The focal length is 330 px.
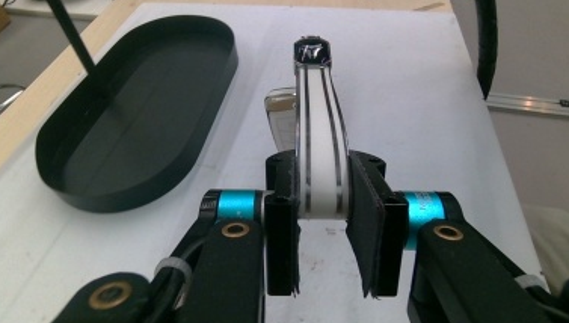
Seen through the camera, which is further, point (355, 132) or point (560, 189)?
point (560, 189)

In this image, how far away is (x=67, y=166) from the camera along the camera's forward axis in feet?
1.09

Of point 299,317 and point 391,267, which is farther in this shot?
point 299,317

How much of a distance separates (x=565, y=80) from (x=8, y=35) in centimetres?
265.2

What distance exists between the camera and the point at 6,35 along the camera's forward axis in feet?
5.71

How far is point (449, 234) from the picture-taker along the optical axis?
6.5cm

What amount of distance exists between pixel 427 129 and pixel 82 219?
347 millimetres

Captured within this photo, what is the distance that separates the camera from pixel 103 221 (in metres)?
0.29

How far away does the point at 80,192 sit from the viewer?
313 millimetres

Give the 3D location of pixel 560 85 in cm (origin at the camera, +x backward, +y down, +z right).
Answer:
(-129.3, -30.9, 111.8)

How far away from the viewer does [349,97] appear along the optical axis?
0.38 m

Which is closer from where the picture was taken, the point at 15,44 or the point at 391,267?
the point at 391,267

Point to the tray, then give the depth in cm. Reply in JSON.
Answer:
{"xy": [136, 110], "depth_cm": 38.0}

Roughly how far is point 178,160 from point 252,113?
10.6 centimetres

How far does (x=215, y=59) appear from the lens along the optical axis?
43.3cm

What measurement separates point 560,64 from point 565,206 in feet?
2.45

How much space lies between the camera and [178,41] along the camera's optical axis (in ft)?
1.52

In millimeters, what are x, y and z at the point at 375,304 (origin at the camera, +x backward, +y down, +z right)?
(-238, 105, 67)
